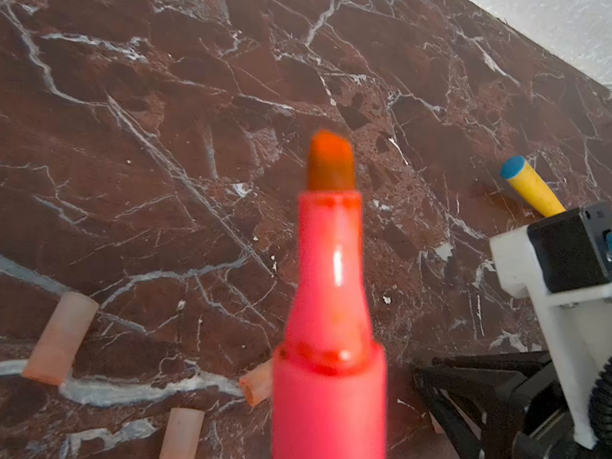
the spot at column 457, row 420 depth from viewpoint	22 cm
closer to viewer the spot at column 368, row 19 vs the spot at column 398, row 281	the spot at column 398, row 281
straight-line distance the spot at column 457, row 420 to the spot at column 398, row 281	9 cm
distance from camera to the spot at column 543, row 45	59 cm
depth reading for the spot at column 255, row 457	20 cm
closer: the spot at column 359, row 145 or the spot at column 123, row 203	the spot at column 123, row 203
